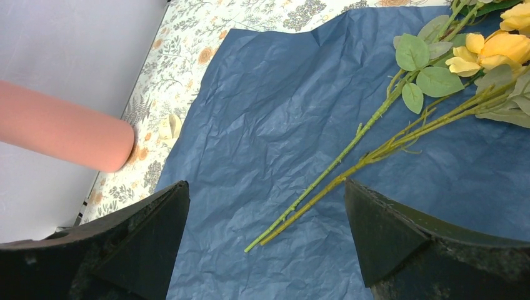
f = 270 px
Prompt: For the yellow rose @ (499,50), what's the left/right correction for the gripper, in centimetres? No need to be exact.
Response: 20 centimetres to the right

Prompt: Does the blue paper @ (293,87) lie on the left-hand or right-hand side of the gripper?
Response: Right

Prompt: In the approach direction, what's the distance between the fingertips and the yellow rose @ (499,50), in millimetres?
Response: Approx. 136 millimetres

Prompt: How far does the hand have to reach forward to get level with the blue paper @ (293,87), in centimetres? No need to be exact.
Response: Approx. 23 centimetres

